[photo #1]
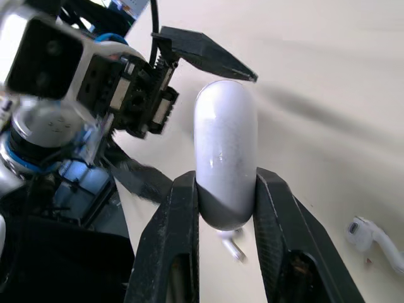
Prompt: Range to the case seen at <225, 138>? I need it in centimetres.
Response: Approximately 7.8 cm

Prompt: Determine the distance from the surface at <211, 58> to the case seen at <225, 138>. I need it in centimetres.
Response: Approximately 6.9 cm

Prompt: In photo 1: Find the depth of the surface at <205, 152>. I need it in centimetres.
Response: Approximately 8.0 cm

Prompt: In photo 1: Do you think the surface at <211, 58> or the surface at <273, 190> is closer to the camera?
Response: The surface at <273, 190>

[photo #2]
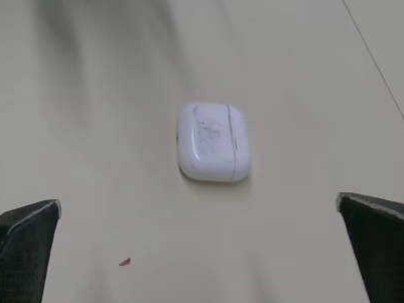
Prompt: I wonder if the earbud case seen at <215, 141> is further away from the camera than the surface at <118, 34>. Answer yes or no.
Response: No

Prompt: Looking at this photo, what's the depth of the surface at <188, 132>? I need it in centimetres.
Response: Approximately 23.8 cm

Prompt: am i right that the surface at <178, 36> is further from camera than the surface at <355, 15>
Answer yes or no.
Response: No

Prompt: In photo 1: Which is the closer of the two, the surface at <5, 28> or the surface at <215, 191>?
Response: The surface at <215, 191>

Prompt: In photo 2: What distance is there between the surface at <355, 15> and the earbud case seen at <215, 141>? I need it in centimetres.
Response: Approximately 22.4 cm

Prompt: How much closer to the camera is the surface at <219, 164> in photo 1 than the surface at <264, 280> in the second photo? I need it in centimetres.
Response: 13.8 cm

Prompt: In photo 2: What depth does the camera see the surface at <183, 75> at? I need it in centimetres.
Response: Approximately 27.5 cm

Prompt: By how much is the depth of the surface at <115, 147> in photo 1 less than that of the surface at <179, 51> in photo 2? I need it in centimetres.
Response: 12.8 cm

